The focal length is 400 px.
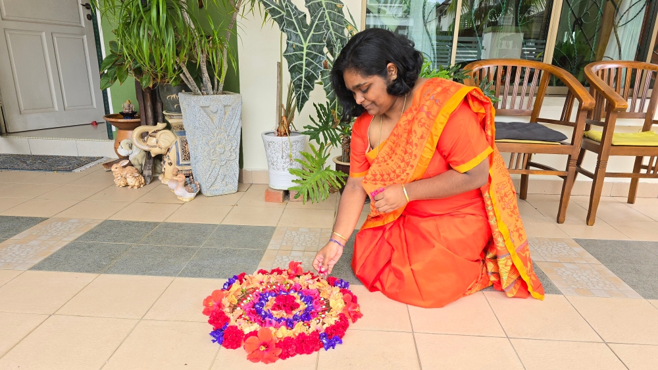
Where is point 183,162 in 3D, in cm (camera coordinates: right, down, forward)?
(-99, -15, 276)

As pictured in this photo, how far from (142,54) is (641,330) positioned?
2527 millimetres

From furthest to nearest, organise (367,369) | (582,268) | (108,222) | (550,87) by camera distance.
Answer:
(550,87) > (108,222) > (582,268) > (367,369)

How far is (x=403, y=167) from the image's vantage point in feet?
4.47

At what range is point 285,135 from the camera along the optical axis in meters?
2.51

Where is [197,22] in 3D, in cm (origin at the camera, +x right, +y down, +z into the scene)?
(-73, -90, 225)

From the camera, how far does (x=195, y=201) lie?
254 centimetres

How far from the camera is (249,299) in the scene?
53.5 inches

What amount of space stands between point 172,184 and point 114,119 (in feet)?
2.95

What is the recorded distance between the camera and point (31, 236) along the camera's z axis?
1.95 metres

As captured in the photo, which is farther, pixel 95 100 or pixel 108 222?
pixel 95 100

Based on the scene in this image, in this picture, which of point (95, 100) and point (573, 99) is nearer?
point (573, 99)

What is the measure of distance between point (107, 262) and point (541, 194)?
2.68 meters

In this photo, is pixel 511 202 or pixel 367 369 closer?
pixel 367 369

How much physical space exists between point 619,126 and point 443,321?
2167 millimetres

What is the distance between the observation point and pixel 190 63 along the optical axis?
274 cm

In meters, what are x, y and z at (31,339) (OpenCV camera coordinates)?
(-0.90, 0.46, 1.22)

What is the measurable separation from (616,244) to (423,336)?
1366 mm

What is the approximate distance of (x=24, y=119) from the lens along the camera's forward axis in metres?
3.73

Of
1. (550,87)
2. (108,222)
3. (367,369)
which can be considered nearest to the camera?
(367,369)

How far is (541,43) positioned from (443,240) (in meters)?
1.95

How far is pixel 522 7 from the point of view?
104 inches

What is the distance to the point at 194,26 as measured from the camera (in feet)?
7.58
